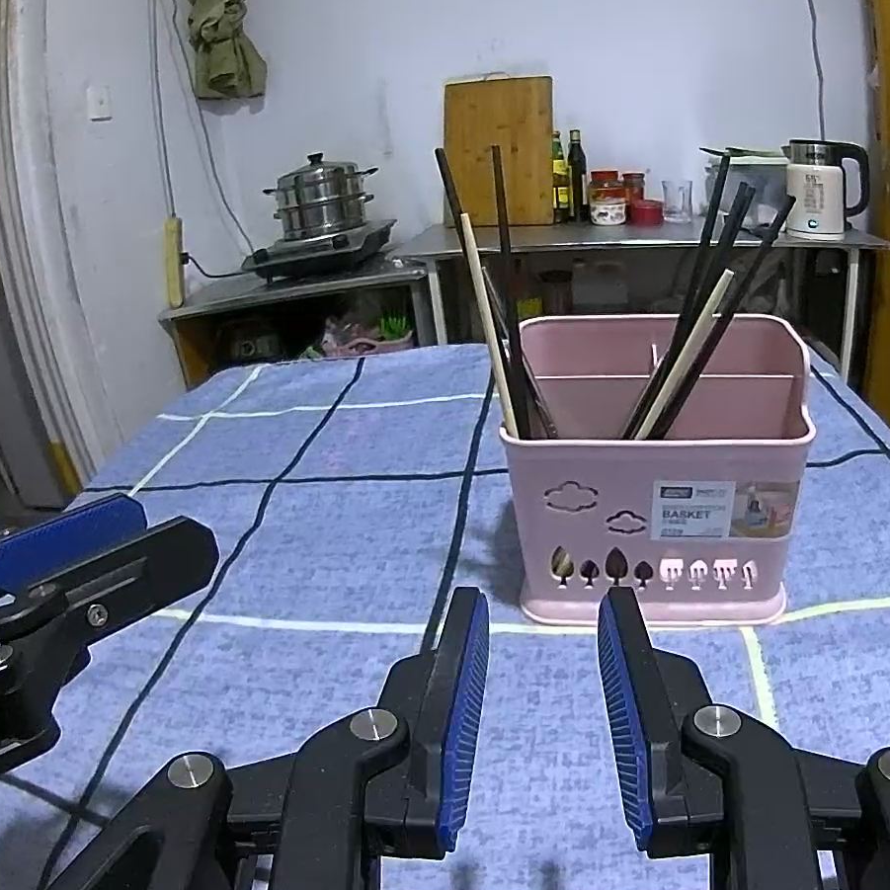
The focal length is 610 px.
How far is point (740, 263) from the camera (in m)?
1.50
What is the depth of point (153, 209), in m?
1.25
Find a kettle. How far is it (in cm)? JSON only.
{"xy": [814, 173], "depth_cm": 115.3}
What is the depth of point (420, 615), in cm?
32.9
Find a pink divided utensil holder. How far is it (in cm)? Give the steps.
Position in the image: (687, 517)
Edge pixels: (509, 470), (803, 468)
Span in pixels = √((803 − 509)² + (470 − 468)²) = 294 px
Real span ≈ 13.6 cm
Depth = focal length × real span / span in pixels = 610 × 13.6 / 294 = 28.2 cm
